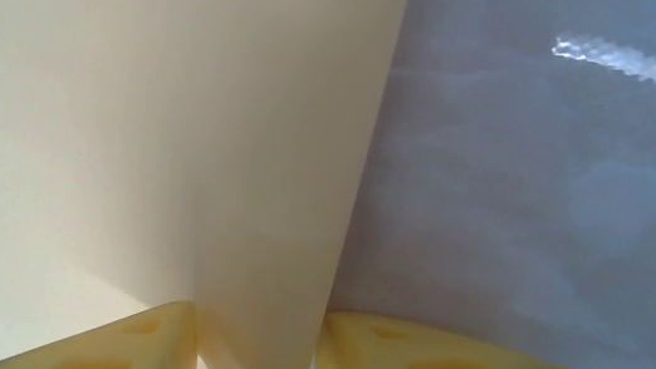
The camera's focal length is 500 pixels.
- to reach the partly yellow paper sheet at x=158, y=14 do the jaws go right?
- No
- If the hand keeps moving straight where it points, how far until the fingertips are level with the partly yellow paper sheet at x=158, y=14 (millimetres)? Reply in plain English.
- Estimated 8mm.
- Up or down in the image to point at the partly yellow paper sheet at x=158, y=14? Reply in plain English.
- Looks like up.
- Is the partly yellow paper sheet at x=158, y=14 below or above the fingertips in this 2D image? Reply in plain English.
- In the 2D image, the partly yellow paper sheet at x=158, y=14 is above the fingertips.
